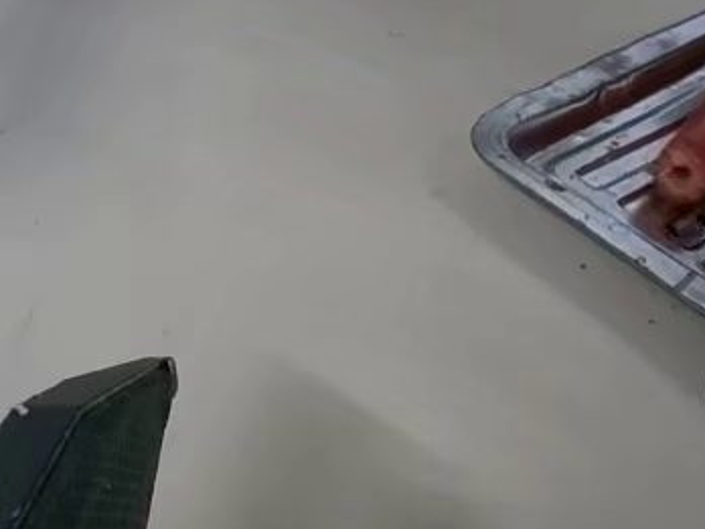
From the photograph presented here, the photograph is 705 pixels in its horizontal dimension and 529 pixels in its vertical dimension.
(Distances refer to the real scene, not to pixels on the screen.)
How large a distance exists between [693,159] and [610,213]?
0.022 meters

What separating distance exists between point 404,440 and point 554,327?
4.4cm

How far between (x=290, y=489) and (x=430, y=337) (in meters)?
0.044

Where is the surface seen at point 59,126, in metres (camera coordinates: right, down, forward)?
(-0.071, -0.033, 0.201)

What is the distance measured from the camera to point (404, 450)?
0.137m

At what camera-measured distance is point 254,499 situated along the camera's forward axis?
12.7cm

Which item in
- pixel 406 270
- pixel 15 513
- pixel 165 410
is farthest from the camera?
pixel 406 270

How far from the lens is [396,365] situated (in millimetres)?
152

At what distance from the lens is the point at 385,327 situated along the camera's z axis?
159 millimetres

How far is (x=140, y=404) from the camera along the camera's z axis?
0.088 metres

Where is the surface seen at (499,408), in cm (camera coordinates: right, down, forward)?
(2.7, 2.7, 14.6)

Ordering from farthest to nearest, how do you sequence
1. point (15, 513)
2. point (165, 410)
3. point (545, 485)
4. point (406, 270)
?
point (406, 270), point (545, 485), point (165, 410), point (15, 513)

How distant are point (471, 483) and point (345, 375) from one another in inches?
1.23

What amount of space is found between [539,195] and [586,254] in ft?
0.056

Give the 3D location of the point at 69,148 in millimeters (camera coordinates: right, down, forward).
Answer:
(-66, -27, 195)

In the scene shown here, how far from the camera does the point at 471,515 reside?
128 millimetres

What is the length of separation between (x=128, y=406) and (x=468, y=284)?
99 millimetres

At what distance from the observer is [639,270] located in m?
0.169

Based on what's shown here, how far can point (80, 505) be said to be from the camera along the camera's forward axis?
7.0cm

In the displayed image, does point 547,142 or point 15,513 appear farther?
point 547,142

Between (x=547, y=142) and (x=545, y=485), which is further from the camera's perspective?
(x=547, y=142)

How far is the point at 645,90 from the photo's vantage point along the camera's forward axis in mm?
219

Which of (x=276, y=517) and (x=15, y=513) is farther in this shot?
(x=276, y=517)
